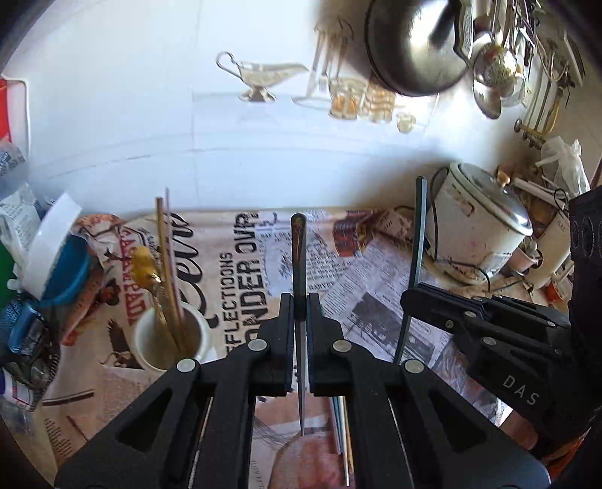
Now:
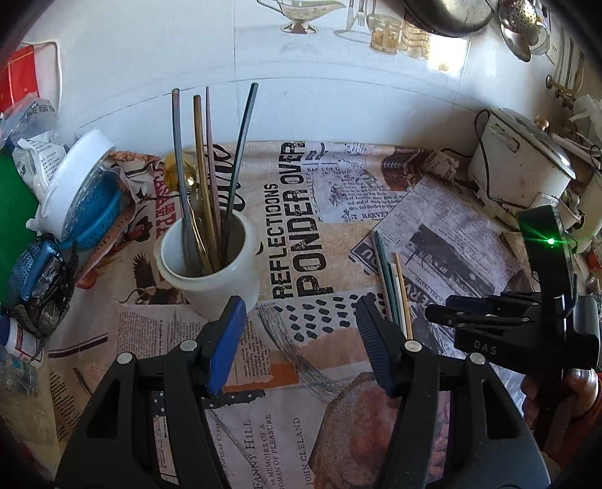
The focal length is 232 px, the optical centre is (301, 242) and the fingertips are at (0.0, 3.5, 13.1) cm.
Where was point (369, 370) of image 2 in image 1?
[309, 426]
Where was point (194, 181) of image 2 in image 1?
[158, 278]
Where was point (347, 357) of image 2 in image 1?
[290, 416]
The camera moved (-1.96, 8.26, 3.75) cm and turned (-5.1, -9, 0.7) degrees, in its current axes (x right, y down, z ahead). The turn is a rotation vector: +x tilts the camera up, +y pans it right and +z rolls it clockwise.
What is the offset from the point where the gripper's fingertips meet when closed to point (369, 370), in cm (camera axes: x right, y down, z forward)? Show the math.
In image 1: (309, 426)
Lens distortion: too large to triangulate
Depth ≈ 20.5 cm
Right of the camera ≈ 7.0 cm
Down from the camera ≈ 13.2 cm
From the fingertips = (right, down, depth) − fingertips = (7.0, 13.2, 20.5) − (0.0, 3.5, 13.1) = (7.0, 9.7, 7.4) cm
Between the fingers? no
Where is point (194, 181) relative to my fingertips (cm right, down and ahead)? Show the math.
In image 1: (158, 278)
Lens distortion: too large to triangulate
Depth ≈ 20.2 cm
Right of the camera ≈ -10.4 cm
Down from the camera ≈ -5.9 cm
From the fingertips = (right, down, depth) − fingertips = (-10.4, -5.9, 20.2) − (0.0, 3.5, 13.1) = (-10.4, -9.4, 7.1) cm
Between the fingers? no
